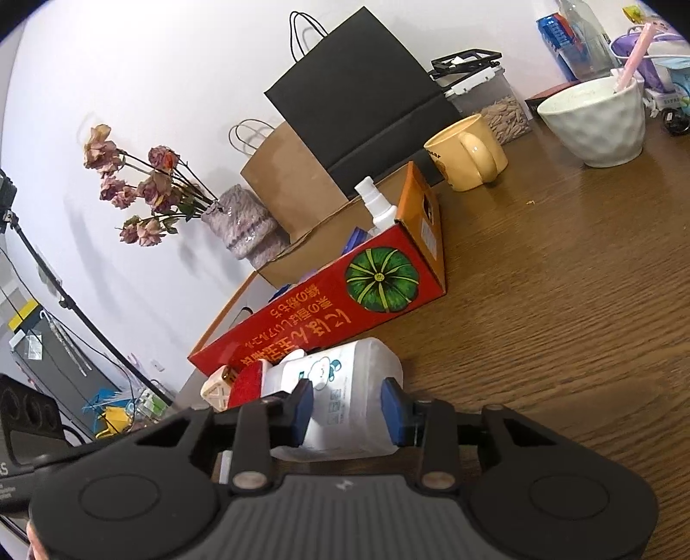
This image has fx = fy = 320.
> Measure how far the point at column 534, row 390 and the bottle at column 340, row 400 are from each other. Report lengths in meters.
It's about 0.094 m.
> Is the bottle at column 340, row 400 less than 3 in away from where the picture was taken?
No
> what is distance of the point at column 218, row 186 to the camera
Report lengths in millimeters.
It's 754 mm away.
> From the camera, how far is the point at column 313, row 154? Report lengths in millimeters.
Close to 535 mm.
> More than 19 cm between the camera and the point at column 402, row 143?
Yes
